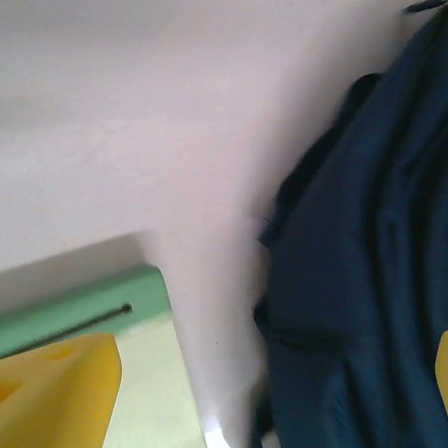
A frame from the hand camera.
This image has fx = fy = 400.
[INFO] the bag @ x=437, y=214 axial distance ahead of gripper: 92 millimeters
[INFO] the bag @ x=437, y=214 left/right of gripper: right
